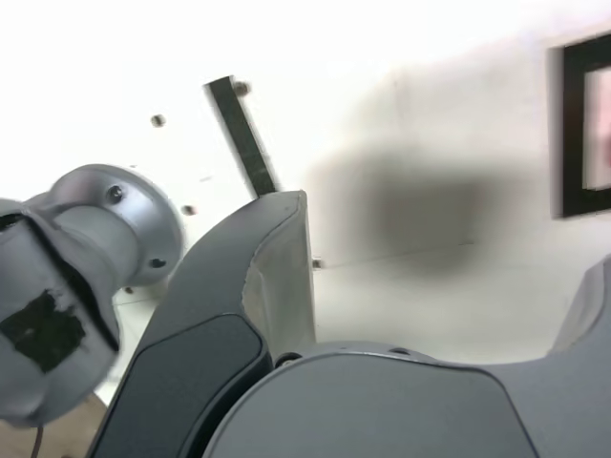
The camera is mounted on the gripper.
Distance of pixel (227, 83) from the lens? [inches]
It's about 8.9 in away.
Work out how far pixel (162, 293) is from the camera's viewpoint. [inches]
Close to 12.6 in.
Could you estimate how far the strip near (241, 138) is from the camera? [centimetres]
About 24.3 cm.
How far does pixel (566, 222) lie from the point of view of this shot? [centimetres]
That's 24.0 cm.
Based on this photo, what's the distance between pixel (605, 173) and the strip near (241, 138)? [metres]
Somewhere around 0.224 m.
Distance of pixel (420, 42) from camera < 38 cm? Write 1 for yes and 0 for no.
1
